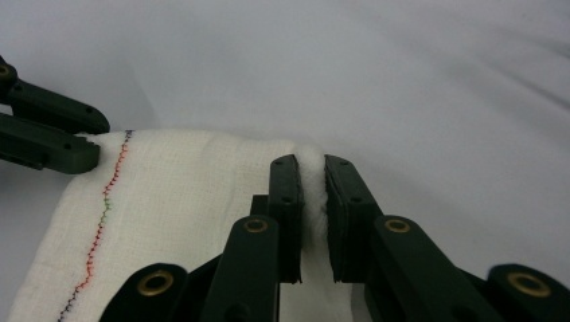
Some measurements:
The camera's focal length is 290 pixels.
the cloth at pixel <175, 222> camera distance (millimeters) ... 107
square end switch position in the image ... Not in view.
